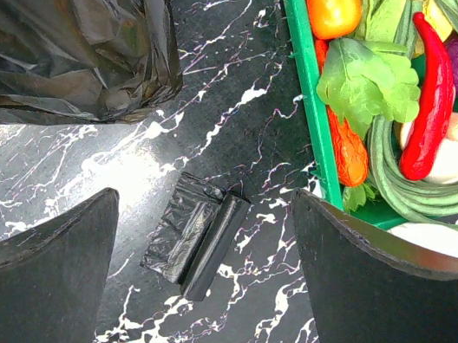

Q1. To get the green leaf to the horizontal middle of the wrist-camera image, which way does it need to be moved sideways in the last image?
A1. left

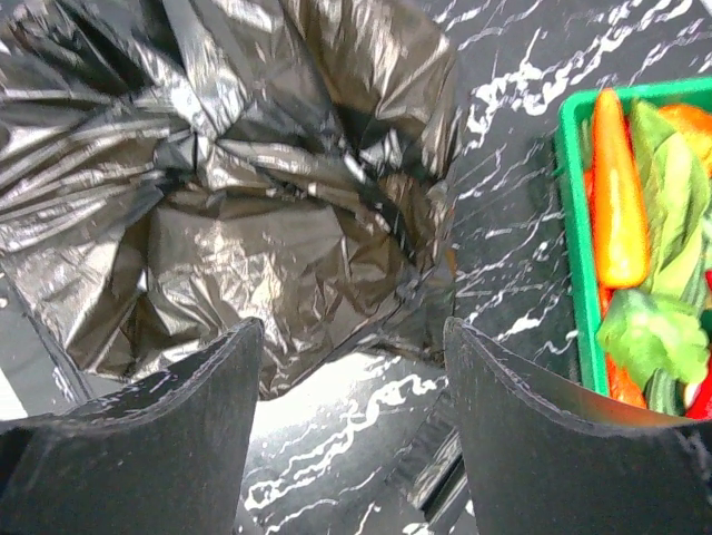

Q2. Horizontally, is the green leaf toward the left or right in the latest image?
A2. right

